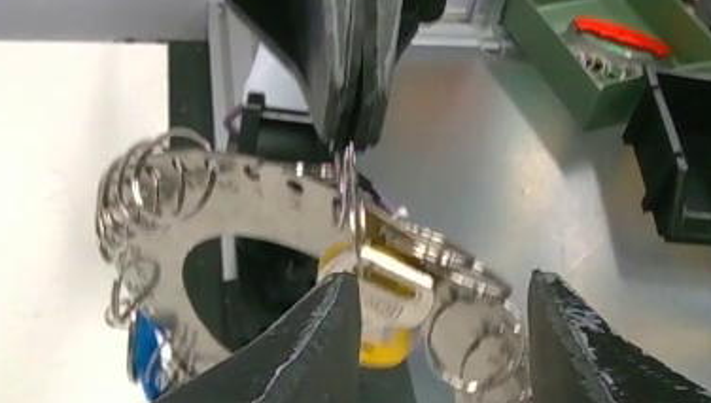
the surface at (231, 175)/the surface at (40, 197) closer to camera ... The surface at (231, 175).
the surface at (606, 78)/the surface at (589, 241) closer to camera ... The surface at (589, 241).
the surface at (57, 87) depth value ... 753 millimeters.
